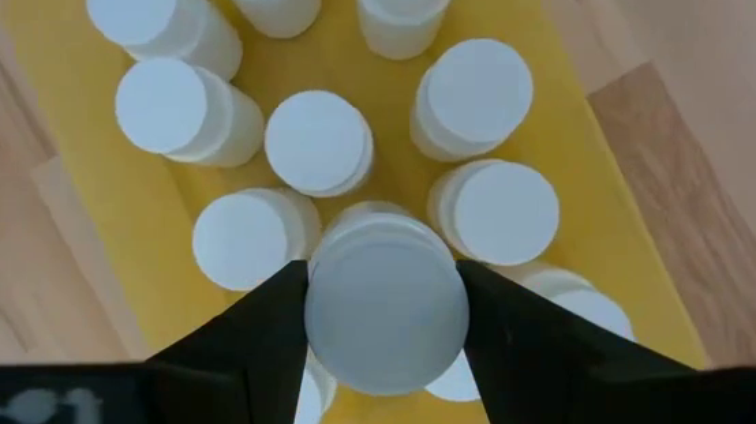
Can you estimate how wide the white pill bottle actually is? (Unit: millimeters)
Answer: 34 mm
